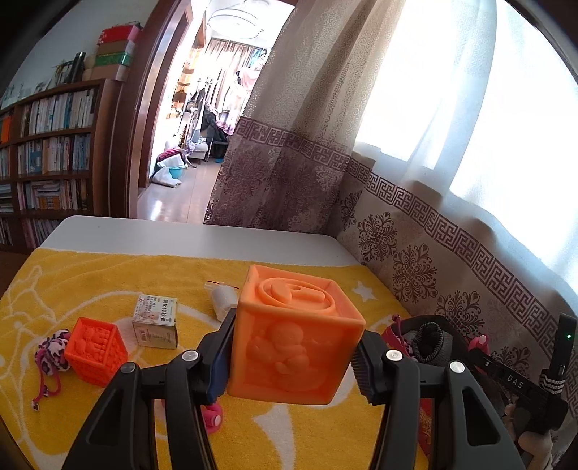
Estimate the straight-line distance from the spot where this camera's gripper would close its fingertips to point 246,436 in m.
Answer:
0.152

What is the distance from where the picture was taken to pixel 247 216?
0.595m

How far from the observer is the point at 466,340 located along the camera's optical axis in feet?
0.956

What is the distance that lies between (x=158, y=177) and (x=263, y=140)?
2540mm

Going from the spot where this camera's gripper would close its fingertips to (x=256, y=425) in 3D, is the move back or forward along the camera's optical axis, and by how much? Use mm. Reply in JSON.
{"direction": "forward", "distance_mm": 43}

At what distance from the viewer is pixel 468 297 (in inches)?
11.71

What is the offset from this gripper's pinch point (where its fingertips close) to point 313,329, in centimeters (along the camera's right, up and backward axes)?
(0.8, 0.6, 4.8)

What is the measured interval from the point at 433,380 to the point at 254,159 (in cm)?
51.5

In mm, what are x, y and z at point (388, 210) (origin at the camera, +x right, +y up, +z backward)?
(227, 104, -485)

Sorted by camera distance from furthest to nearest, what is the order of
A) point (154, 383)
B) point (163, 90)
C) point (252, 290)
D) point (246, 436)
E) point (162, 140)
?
1. point (162, 140)
2. point (163, 90)
3. point (246, 436)
4. point (252, 290)
5. point (154, 383)

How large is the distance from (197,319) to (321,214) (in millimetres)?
459

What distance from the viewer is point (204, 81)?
8.675 feet

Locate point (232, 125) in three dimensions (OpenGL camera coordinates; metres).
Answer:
(-1.111, 2.377, -3.507)

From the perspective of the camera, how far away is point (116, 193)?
1036mm

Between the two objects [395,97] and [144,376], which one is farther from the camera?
[395,97]

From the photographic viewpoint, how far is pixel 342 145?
20.08 inches

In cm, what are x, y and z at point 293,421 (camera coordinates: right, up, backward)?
(0.1, -17.7, -18.8)

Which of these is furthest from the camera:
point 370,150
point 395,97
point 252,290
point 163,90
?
point 163,90

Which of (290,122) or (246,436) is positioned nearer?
(246,436)

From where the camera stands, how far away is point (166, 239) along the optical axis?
0.405 meters

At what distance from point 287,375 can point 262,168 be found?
508 millimetres

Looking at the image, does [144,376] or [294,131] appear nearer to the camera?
[144,376]

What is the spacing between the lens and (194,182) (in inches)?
106.33

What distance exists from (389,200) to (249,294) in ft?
1.557

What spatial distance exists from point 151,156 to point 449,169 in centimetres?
283.9

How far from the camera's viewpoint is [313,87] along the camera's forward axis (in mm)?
448

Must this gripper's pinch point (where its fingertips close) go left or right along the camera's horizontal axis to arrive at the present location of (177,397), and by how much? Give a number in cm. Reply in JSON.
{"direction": "left", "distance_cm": 3.5}
